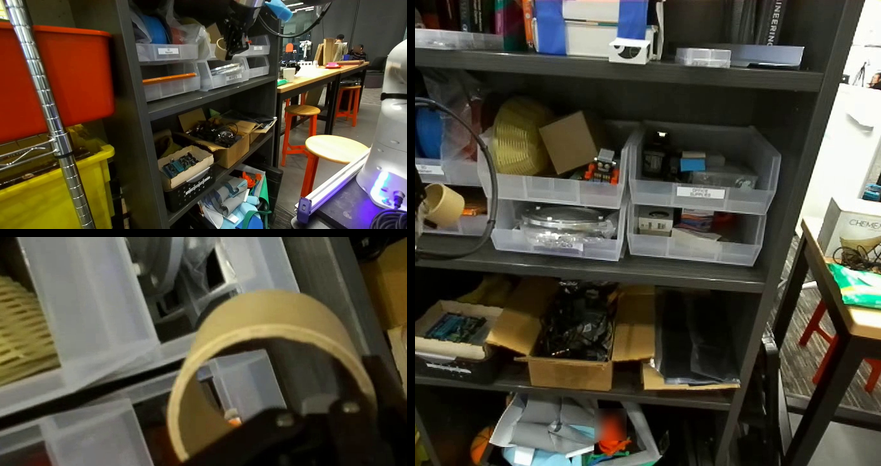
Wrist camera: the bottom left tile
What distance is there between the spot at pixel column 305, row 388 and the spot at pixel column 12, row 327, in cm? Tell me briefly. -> About 20.7 cm, straight-line.
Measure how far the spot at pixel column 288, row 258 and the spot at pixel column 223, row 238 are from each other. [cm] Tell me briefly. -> About 5.3 cm.
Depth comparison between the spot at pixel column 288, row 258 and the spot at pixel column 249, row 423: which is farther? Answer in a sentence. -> I'd go with the spot at pixel column 288, row 258.
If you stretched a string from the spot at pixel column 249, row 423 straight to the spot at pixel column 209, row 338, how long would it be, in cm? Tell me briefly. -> About 4.2 cm.
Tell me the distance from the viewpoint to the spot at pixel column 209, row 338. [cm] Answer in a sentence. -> That's 15.1 cm.
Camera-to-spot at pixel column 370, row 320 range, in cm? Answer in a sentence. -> Its depth is about 30.8 cm.
